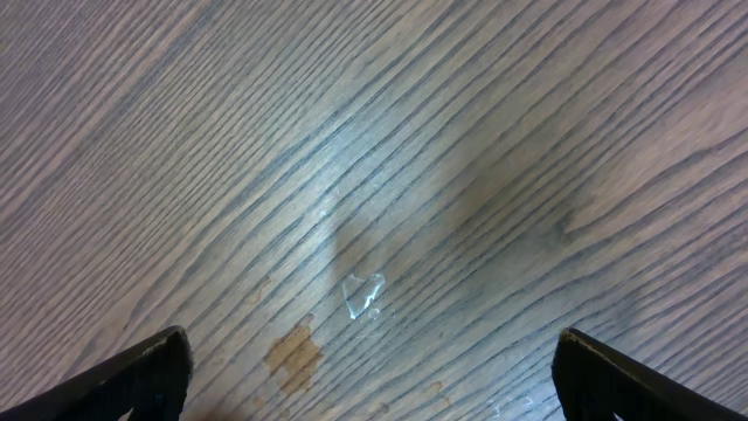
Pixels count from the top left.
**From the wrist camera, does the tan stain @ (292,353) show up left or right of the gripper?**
left

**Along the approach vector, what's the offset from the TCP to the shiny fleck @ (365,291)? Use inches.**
3.6 in

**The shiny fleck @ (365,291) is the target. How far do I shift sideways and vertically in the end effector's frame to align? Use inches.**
0.1 in to the left, 2.0 in down

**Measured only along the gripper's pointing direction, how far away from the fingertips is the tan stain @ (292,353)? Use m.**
0.085 m

